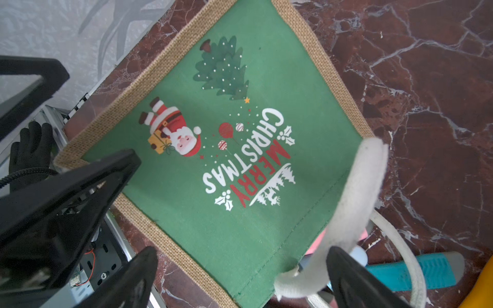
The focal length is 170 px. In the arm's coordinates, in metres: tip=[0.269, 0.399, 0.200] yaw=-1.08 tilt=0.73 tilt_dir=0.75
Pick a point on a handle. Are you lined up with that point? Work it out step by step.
Handle: pixel (354, 207)
Where the gripper would land, going straight down: (261, 226)
Offset right in the picture ≈ 0.065 m
Offset up in the picture ≈ 0.023 m
Picture right, in the arm's axes = (cos(yaw), sin(yaw)) = (cos(-1.08), sin(-1.08)) = (0.471, -0.882)
Picture up, in the arm's axes = (-sin(yaw), cos(yaw)) = (0.882, 0.471)
Move = offset right × picture right + offset up × picture up = 0.065 × (0.471, -0.882) + 0.023 × (0.882, 0.471) = (0.051, -0.046) m
Target = tip + move = (0.269, 0.399) + (0.051, -0.046) = (0.320, 0.353) m
Length of the move = √(0.051² + (-0.046)²) = 0.069 m
Lined up (within 0.02 m)? 0.069 ≥ 0.02, so no
